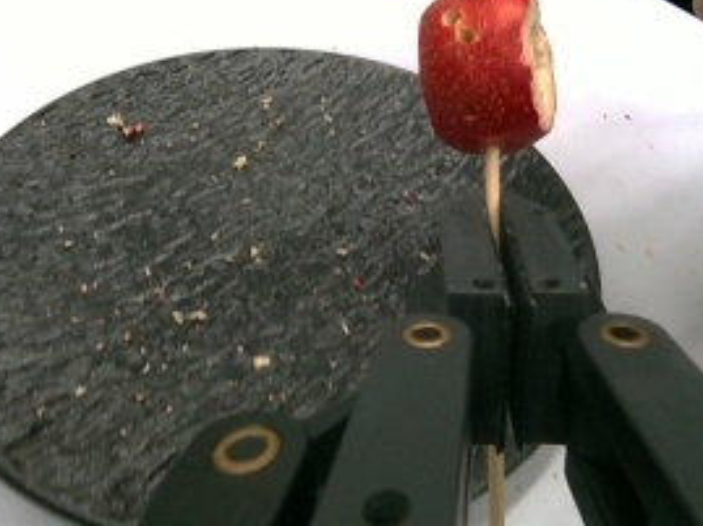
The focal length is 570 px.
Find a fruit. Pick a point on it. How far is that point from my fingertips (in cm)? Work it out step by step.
Where the fingertips would meet: pixel (482, 250), depth ≈ 11.4 cm
Fruit: pixel (484, 61), depth ≈ 8.8 cm
Ahead = object depth - fingertip depth = 8.8 - 11.4 = -2.6 cm
Right of the fingertips ≈ -0.2 cm
Down from the fingertips ≈ -3.1 cm
Distance = sqrt(ahead^2 + right^2 + down^2) = sqrt((-2.6)^2 + (-0.2)^2 + (-3.1)^2) = 4.1 cm
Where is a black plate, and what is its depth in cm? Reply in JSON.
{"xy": [163, 281], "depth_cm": 17.8}
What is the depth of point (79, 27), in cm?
28.1
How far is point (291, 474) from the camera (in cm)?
5.4
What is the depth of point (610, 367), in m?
0.065
